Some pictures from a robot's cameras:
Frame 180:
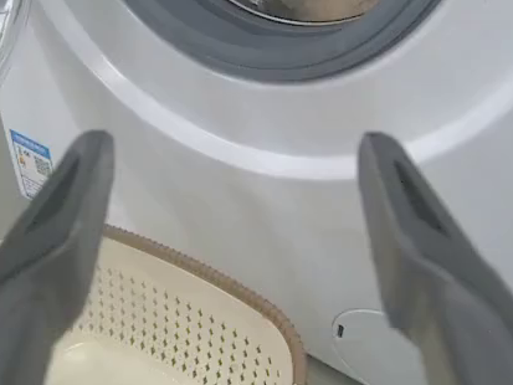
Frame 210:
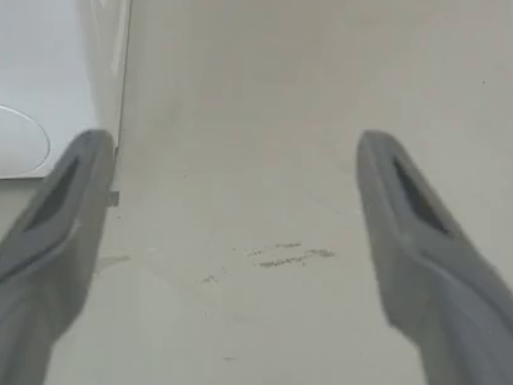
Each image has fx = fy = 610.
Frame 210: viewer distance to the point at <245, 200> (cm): 68
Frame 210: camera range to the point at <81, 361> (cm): 56
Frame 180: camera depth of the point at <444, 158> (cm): 42
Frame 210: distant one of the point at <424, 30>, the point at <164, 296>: point at <424, 30>
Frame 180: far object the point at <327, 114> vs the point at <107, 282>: point at <107, 282>
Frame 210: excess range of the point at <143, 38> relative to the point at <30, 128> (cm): 26
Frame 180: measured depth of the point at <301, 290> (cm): 59
